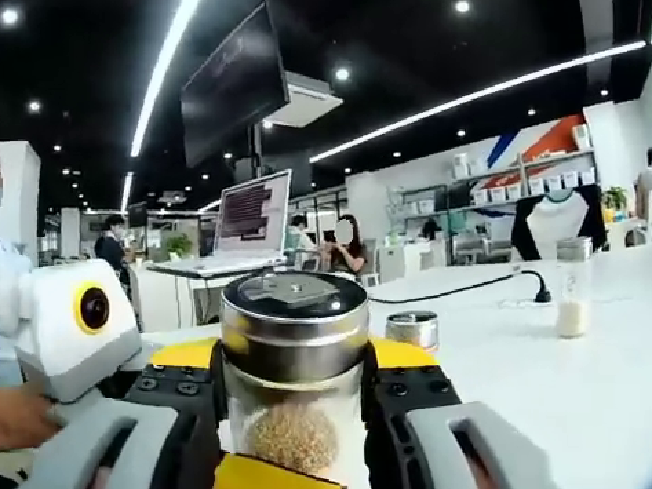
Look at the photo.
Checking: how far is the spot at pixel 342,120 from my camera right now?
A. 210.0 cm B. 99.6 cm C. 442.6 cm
C.
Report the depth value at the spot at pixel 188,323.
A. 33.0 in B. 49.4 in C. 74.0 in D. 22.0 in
C.
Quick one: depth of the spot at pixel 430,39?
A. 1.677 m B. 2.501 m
B.
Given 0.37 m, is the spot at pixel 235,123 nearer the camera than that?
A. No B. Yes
A.
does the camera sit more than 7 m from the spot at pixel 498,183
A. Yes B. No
B.
